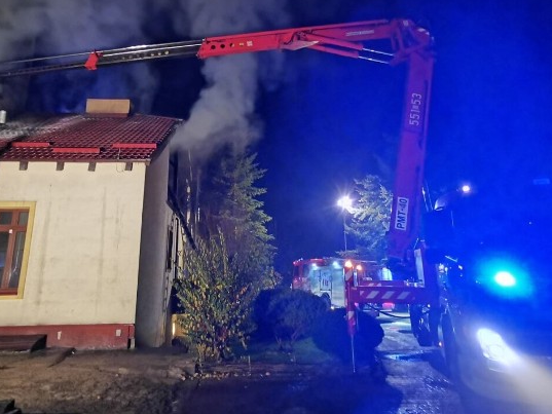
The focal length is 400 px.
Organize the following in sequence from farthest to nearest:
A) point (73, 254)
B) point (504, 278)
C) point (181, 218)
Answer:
point (181, 218) > point (73, 254) > point (504, 278)

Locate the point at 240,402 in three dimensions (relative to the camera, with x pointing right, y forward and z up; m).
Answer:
(-0.47, 5.37, -2.45)

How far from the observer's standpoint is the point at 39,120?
13.3 metres

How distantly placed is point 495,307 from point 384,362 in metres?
3.16

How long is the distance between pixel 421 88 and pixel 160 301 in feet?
25.2

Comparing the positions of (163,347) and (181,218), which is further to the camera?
(181,218)

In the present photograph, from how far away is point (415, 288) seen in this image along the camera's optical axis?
23.2 ft

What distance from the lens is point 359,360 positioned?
24.3ft

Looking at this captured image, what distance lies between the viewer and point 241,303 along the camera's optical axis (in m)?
7.43

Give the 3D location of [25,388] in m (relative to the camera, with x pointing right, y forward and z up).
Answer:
(-3.46, 5.61, -2.48)

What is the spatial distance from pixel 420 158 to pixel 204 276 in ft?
15.7

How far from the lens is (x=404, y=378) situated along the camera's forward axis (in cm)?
647

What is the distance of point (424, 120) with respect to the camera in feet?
26.8

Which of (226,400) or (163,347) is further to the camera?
(163,347)

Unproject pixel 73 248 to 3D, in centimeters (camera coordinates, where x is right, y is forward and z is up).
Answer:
(-437, 856, -87)

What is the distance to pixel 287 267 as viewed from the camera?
1629 inches

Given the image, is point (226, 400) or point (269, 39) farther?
point (269, 39)

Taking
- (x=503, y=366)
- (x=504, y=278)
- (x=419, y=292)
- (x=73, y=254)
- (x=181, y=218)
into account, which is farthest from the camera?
(x=181, y=218)

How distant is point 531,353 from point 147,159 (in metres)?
7.49

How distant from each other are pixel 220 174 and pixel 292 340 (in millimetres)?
18820

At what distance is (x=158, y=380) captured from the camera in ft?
20.4

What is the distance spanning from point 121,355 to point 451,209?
6.63 m

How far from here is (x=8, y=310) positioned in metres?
8.24
